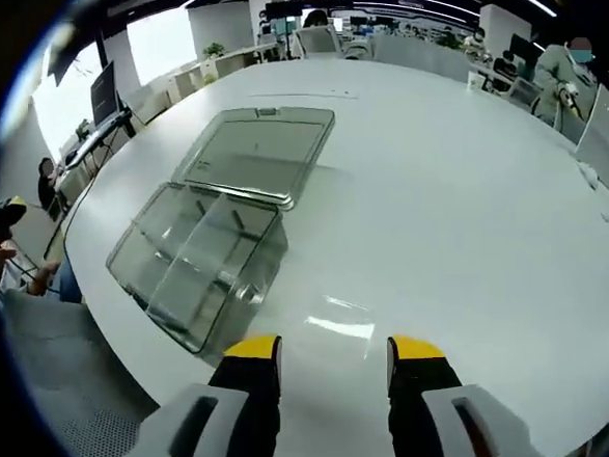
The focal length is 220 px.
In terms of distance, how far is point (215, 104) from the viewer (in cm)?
52.9

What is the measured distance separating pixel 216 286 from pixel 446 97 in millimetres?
699

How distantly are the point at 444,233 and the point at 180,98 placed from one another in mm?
5002

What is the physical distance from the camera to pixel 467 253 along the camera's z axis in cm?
16.1

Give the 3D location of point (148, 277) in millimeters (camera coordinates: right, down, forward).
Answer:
(-168, 49, 186)

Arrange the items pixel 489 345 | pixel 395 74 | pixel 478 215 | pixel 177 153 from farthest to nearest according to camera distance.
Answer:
pixel 395 74 → pixel 177 153 → pixel 478 215 → pixel 489 345

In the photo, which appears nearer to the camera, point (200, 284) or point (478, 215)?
point (200, 284)

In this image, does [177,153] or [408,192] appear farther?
[177,153]

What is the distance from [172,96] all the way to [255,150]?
500.7 cm

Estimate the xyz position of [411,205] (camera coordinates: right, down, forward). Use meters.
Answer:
(0.109, -0.025, 0.205)

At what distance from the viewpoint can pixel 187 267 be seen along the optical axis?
0.146 m

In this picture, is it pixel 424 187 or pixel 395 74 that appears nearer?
pixel 424 187

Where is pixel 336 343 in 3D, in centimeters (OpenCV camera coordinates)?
(2.1, 8.0, 13.7)

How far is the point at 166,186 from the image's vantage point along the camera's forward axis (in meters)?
0.210

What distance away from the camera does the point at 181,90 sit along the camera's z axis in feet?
10.771

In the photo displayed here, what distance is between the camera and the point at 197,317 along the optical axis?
15.9 centimetres

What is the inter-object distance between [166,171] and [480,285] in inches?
18.25

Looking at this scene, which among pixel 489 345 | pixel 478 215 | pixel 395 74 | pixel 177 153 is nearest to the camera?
pixel 489 345

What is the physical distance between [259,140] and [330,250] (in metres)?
0.133

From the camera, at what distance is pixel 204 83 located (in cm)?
312.5

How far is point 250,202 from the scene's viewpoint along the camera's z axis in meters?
0.163

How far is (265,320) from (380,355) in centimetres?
8.9

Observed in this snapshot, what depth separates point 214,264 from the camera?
17.5 centimetres
